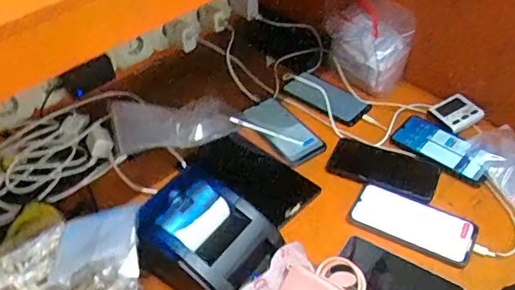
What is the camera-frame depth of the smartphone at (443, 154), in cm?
81.1
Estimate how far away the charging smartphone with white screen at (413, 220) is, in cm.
71.5
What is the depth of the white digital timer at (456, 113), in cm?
86.0
